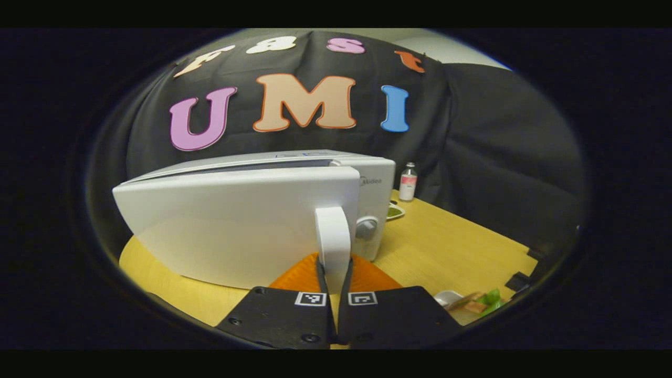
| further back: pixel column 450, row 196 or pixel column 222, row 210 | Pixel column 450, row 196 |
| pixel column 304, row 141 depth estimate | 545 millimetres |
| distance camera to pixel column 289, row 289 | 82 millimetres |
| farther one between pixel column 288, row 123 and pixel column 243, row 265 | Pixel column 288, row 123 |
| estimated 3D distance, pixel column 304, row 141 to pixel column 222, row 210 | 482 millimetres |
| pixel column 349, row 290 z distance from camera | 83 millimetres |
